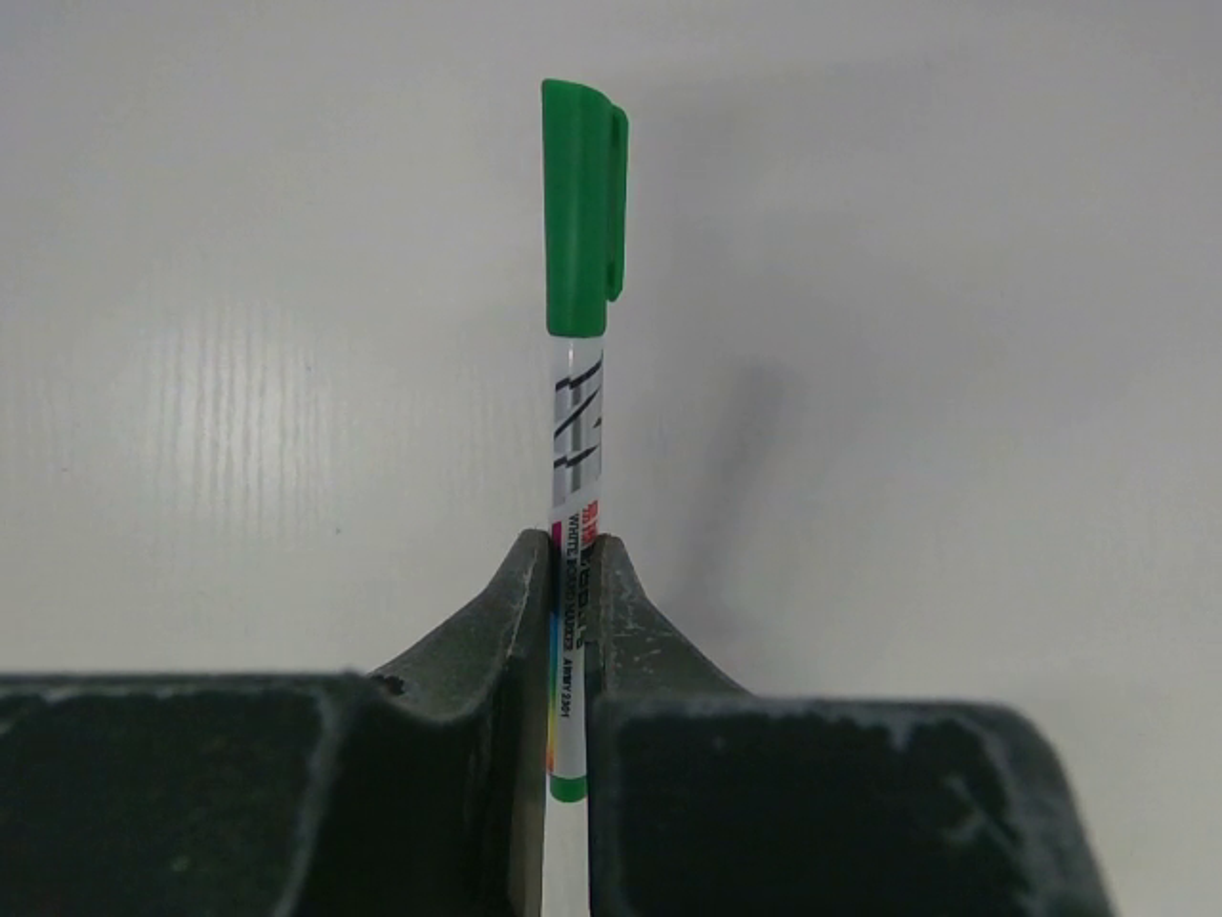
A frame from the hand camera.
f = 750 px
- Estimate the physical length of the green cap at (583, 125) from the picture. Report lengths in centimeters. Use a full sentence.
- The real-world length of the green cap at (583, 125) comes to approximately 3.8 cm.
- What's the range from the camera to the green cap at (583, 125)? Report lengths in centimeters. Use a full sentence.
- The green cap at (583, 125) appears at a camera distance of 11.3 cm.
